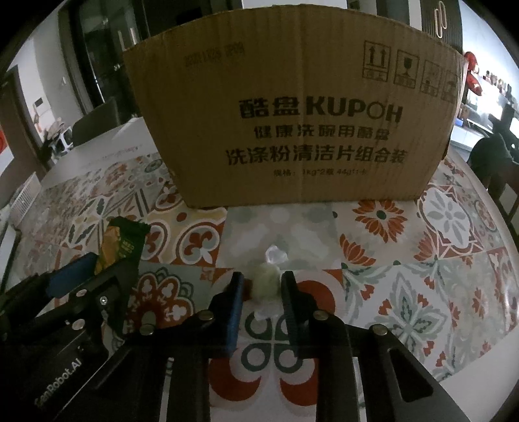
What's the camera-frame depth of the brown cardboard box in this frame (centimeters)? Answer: 9.7
